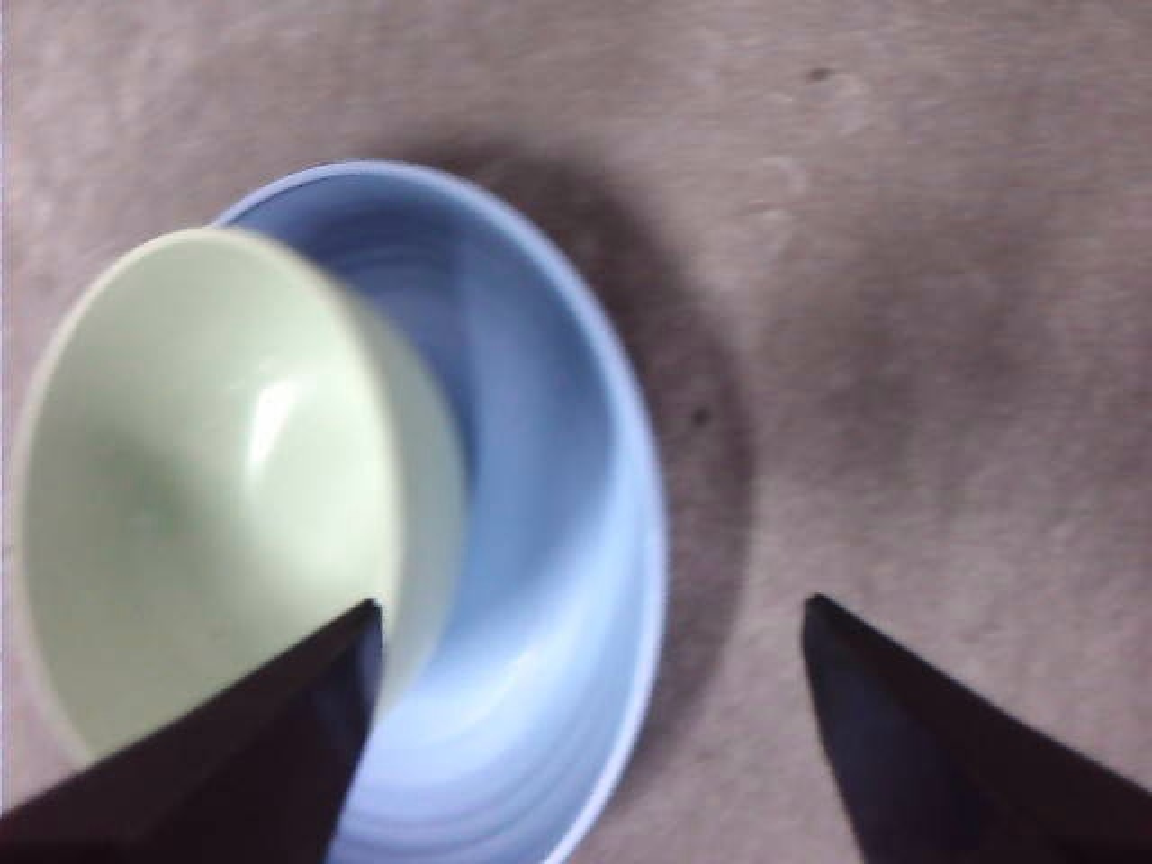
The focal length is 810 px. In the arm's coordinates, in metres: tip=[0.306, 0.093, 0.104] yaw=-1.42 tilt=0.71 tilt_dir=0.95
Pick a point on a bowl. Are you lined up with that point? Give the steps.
Bowl: at (242, 468)
Where the gripper would land, going straight down: (755, 589)
Gap right in the picture ≈ -0.160 m
Gap up in the picture ≈ 0.028 m
Picture right, in the arm's axes = (cos(yaw), sin(yaw)) = (cos(-1.42), sin(-1.42)) = (0.150, -0.989)
Picture up, in the arm's axes = (-sin(yaw), cos(yaw)) = (0.989, 0.150)
Move = gap right * picture right + gap up * picture up = -0.160 * (0.150, -0.989) + 0.028 * (0.989, 0.150) = (0.004, 0.162) m
Target = tip + move = (0.306, 0.093) + (0.004, 0.162) = (0.310, 0.255) m
Distance to move = sqrt(0.004^2 + 0.162^2) = 0.162 m
Lined up (within 0.02 m)? 0.162 >= 0.02, so no
